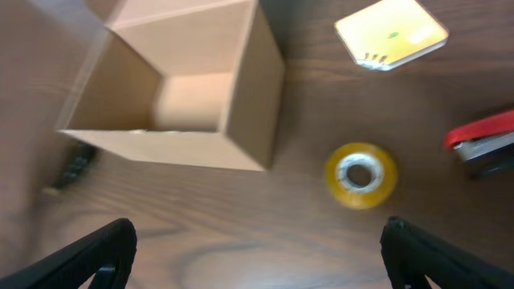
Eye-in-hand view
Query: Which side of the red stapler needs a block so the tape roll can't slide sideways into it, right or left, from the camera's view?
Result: left
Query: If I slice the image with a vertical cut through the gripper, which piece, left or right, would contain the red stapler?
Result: right
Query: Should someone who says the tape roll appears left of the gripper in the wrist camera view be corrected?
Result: yes
